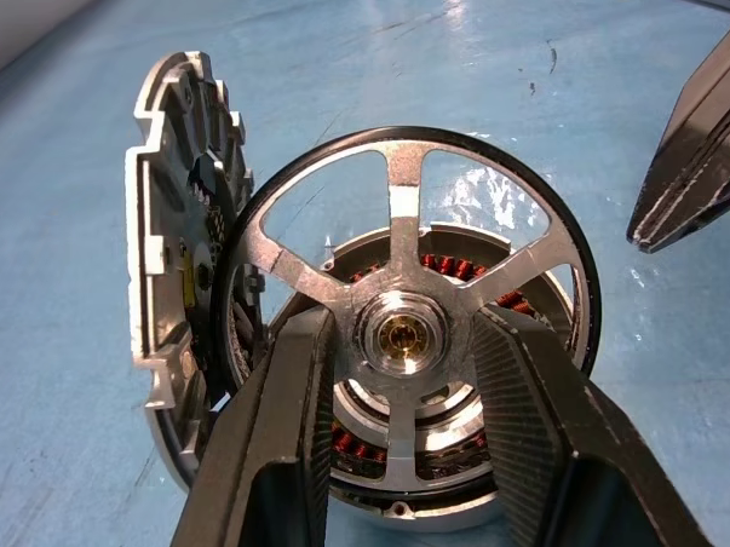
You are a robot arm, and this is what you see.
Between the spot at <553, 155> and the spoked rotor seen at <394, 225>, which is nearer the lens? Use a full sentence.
The nearer to the camera, of the spoked rotor seen at <394, 225> and the spot at <553, 155>, is the spoked rotor seen at <394, 225>.

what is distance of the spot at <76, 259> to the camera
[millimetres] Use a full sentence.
The estimated depth of the spot at <76, 259> from the camera is 257 mm.

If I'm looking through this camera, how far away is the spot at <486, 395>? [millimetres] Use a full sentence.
The z-distance from the camera to the spot at <486, 395> is 87 mm.

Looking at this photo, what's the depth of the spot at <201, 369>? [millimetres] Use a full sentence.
In this image, the depth of the spot at <201, 369> is roughly 92 mm.

